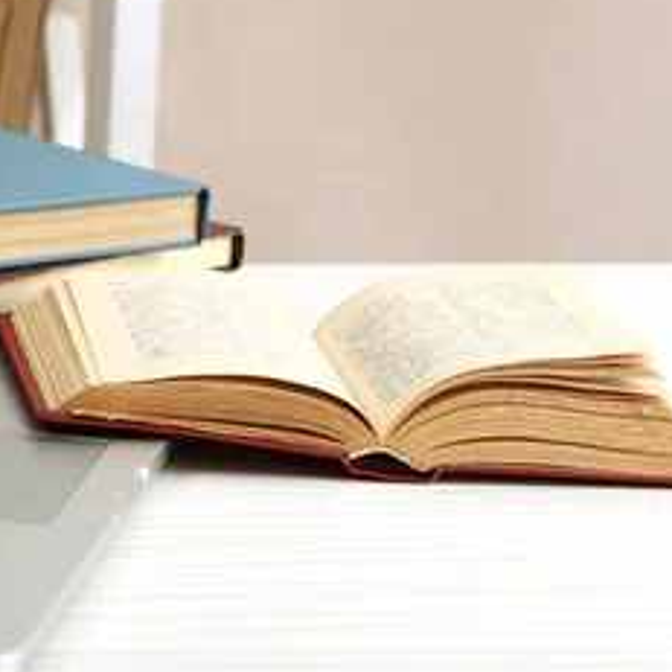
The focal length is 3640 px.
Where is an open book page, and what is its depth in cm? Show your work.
Position in the image: (461, 333)
Edge pixels: (324, 350), (612, 315)
Span in pixels = sqrt((612 - 324)**2 + (350 - 315)**2) = 290 px
Physical span ~ 9.1 cm
Depth = focal length * physical span / span in pixels = 3640 * 9.1 / 290 = 114.2 cm
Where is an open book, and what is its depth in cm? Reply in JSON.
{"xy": [362, 376], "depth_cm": 113.2}
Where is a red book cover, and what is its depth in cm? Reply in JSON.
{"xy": [324, 449], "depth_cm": 108.1}
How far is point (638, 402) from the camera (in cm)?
109.3
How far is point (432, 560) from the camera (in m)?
1.017
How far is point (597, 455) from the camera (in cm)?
108.6
